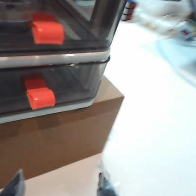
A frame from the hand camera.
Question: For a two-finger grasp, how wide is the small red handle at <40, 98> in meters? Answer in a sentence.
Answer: Edge to edge, the small red handle at <40, 98> spans 0.016 m.

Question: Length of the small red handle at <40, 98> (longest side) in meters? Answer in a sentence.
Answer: Physically, the small red handle at <40, 98> is about 0.026 m in length.

